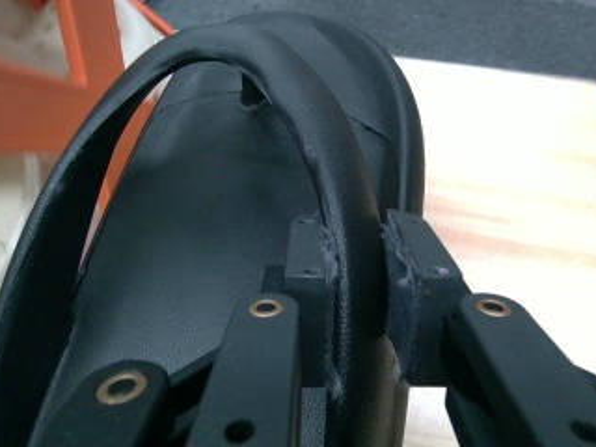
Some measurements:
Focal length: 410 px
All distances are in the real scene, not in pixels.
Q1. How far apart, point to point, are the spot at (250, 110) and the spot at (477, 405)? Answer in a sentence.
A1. The segment joining the spot at (250, 110) and the spot at (477, 405) has a length of 5.8 inches.

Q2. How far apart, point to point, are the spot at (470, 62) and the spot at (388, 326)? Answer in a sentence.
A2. The segment joining the spot at (470, 62) and the spot at (388, 326) has a length of 50.6 inches.

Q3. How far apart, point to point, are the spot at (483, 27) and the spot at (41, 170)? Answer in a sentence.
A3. The segment joining the spot at (483, 27) and the spot at (41, 170) has a length of 54.1 inches.

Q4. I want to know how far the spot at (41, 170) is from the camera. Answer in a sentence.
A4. The range from the camera to the spot at (41, 170) is 8.0 inches.

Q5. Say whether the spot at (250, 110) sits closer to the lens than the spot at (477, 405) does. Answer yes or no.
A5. no

